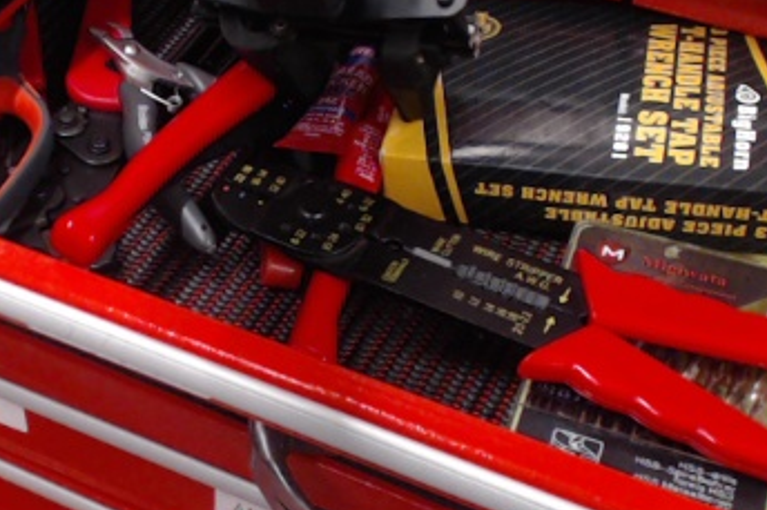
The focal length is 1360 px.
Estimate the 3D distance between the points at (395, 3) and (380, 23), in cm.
0.8
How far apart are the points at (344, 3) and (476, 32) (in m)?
0.042
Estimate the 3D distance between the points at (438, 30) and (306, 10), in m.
0.042
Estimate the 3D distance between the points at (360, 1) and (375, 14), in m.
0.008
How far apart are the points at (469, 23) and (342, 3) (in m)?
0.041
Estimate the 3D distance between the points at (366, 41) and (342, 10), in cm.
2.8
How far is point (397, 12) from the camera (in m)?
0.411
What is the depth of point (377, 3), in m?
0.415
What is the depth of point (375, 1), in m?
0.415
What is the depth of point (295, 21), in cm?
42.4
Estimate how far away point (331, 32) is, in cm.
44.3
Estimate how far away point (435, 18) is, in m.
0.407
